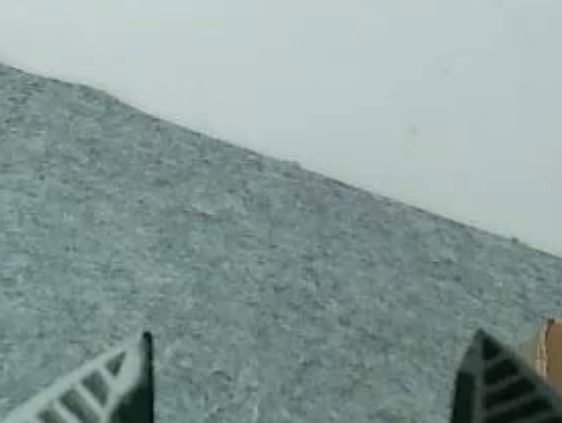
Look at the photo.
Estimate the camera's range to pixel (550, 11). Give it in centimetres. 42.9cm.
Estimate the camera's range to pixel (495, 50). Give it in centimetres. 44.3cm.
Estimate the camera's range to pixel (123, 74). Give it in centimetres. 47.1cm.
